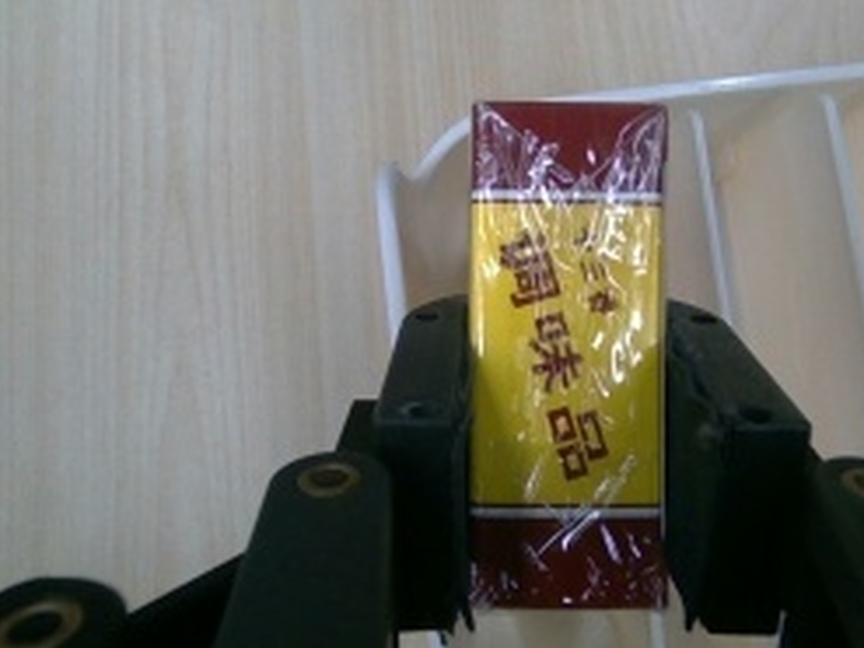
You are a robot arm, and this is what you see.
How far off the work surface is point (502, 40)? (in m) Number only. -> 0.000
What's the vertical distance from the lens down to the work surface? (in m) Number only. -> 0.216
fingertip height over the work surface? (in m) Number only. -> 0.104
